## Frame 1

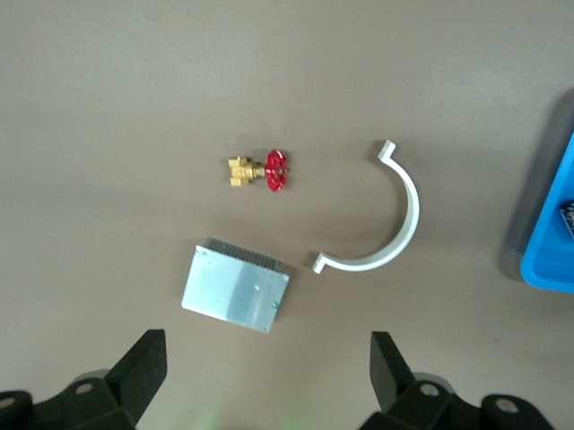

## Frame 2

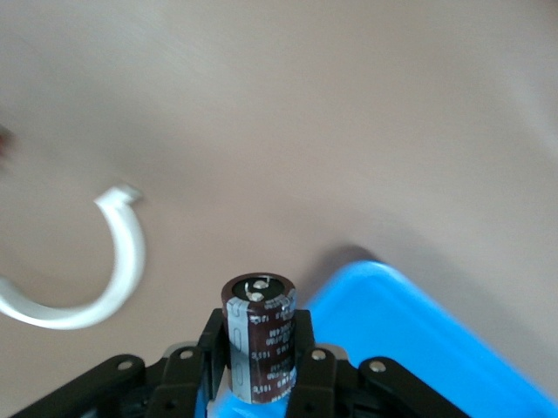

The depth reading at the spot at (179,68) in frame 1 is 42 centimetres.
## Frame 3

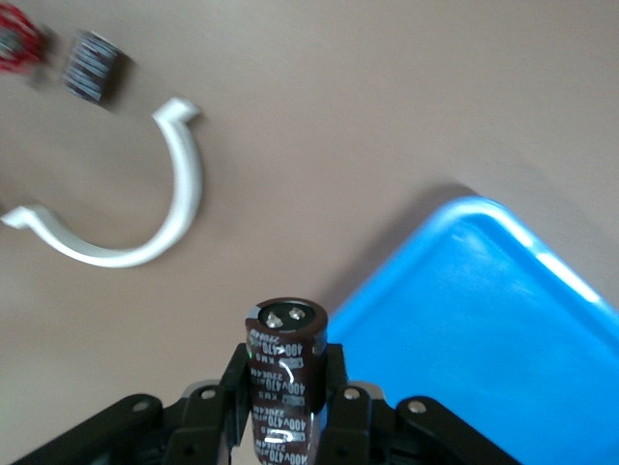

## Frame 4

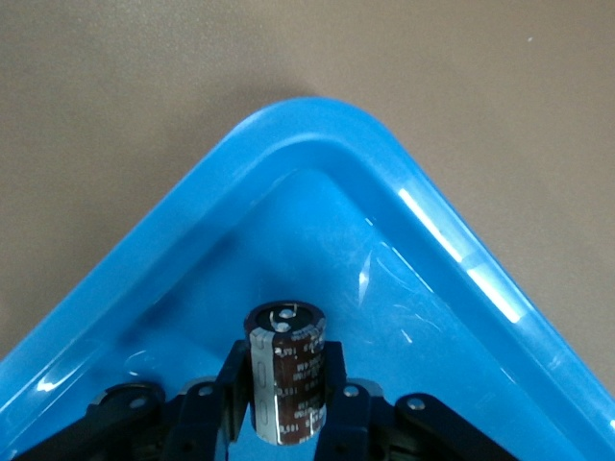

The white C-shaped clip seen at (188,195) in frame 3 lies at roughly 31 centimetres from the camera.
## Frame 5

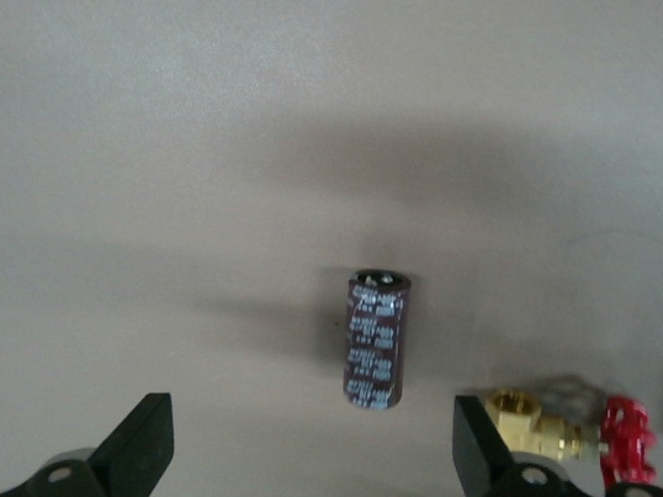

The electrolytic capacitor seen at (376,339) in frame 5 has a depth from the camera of 22 centimetres.
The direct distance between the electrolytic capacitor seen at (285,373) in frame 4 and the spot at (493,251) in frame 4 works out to 10 centimetres.
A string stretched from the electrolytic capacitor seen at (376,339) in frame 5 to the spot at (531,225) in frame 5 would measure 9 centimetres.
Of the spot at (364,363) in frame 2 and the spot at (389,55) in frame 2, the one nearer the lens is the spot at (364,363) in frame 2.
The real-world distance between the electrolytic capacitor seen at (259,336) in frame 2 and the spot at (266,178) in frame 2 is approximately 22 centimetres.
